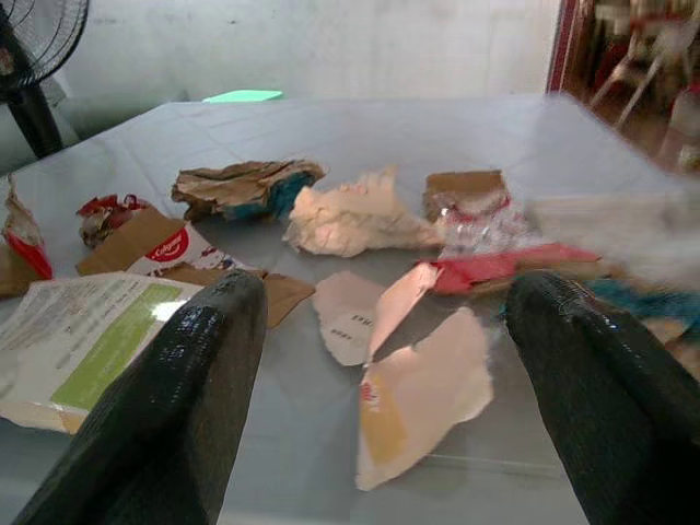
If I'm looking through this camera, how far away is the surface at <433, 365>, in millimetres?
The depth is 208 millimetres.
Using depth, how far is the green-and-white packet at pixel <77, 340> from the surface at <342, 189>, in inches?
The distance is about 7 inches.
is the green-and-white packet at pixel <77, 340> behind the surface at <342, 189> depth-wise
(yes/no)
no
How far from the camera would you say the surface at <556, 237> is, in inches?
That's 13 inches.
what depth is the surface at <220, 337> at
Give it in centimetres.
Roughly 7 centimetres from the viewpoint.
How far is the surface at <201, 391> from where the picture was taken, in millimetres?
Depth: 62 millimetres.
